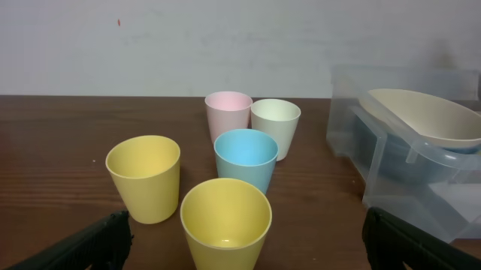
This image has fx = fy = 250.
The yellow cup at (143,163), length end to end, in centimetres? Answer in a sentence. -> I make the yellow cup at (143,163) about 10.0 cm.
The yellow cup at (143,163) or the container at (422,177), which one's closer? Answer in a sentence. -> The container is nearer.
Please check if the yellow cup at (143,163)'s width goes beyond 2.7 cm. -> yes
